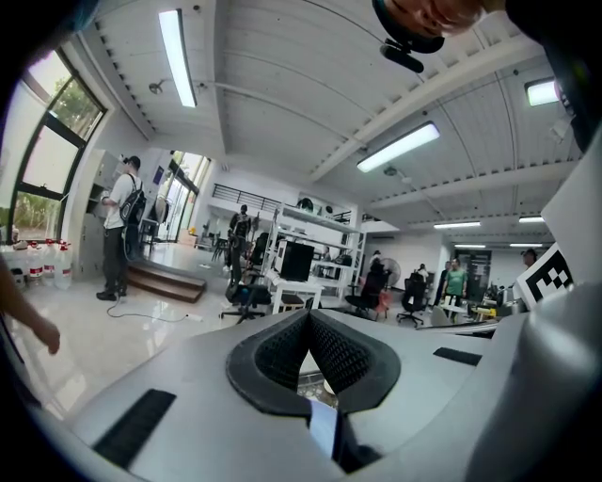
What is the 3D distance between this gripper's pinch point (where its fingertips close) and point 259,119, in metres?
2.490

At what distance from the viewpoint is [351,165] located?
7.807ft

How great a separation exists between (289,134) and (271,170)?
3.293 feet

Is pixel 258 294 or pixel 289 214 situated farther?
pixel 289 214

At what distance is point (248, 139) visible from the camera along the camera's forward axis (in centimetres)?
212.9

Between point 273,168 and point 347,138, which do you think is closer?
point 347,138

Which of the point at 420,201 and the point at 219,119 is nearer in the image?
the point at 219,119

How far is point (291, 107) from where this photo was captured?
143.1 cm

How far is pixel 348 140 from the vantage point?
180.5 cm

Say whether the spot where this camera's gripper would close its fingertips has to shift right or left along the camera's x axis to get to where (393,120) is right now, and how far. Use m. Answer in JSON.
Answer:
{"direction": "right", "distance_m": 0.949}

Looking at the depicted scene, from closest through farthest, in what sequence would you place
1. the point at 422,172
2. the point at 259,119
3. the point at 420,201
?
1. the point at 259,119
2. the point at 422,172
3. the point at 420,201

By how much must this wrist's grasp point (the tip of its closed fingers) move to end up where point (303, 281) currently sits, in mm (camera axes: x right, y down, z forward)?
(-36, 454, 1647)

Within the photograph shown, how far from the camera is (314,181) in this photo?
9.866 feet

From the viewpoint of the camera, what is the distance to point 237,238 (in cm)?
162.1

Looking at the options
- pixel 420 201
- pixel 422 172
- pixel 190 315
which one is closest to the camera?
pixel 190 315

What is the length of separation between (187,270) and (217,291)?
2.348 ft

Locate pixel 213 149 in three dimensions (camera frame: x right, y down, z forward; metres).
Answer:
(-1.796, -1.800, 2.238)

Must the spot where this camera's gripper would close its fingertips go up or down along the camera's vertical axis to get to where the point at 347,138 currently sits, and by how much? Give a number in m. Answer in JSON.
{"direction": "up", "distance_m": 1.571}

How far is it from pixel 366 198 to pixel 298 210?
212.5 centimetres

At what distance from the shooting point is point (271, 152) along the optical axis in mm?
2474

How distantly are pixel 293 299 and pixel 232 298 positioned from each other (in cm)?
87.2

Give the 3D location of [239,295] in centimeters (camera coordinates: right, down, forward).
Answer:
(-81.5, 67.1, 160.7)

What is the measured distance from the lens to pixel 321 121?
158.8 centimetres

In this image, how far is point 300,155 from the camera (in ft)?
8.033

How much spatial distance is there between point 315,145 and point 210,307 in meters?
3.041

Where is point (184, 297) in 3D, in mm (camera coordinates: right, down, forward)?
(-1797, 853, 1670)

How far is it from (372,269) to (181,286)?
3629 millimetres
